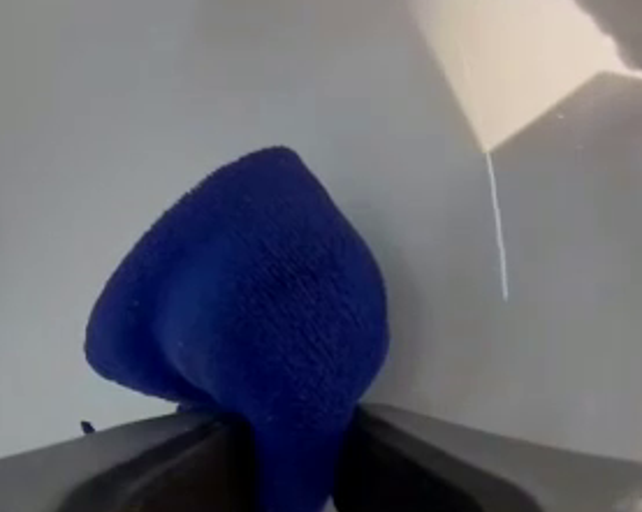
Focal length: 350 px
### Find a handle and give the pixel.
not in view

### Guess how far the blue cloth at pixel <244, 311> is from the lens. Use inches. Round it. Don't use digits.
three inches

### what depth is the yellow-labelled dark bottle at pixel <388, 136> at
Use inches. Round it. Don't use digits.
not found

